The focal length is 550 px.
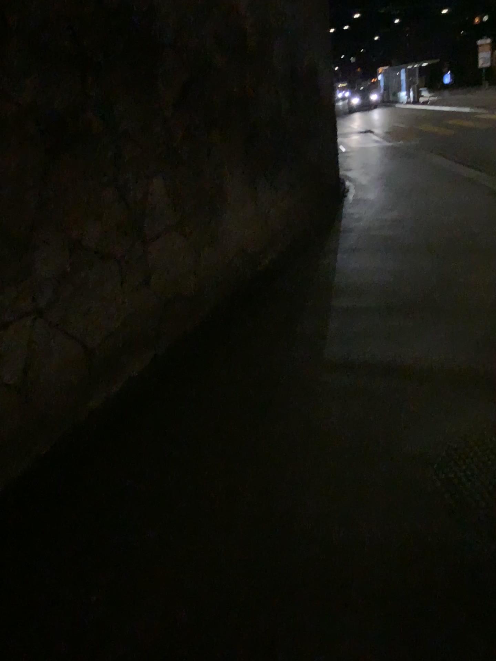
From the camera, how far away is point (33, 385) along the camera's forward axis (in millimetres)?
2553

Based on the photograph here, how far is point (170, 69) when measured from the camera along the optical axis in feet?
11.6

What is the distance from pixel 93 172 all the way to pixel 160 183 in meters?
0.65

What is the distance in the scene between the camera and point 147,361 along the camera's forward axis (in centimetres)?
344

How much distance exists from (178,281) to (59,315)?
45.5 inches

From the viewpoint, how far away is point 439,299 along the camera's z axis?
12.9 feet

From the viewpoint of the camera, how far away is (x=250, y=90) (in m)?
4.66

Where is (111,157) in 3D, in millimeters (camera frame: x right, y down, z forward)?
(-747, -912, 3023)

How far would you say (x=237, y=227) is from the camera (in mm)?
4613

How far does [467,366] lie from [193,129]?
244 centimetres

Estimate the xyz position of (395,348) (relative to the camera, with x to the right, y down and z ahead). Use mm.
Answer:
(886, 151, 3281)

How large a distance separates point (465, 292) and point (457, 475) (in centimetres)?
217

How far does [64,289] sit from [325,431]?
145 centimetres

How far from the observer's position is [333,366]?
316 centimetres

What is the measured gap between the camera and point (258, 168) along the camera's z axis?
4926 millimetres

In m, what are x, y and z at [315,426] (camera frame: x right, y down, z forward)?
(0.32, 0.49, 2.61)

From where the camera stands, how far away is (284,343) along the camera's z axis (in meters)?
3.52

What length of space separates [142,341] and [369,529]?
1.88 meters
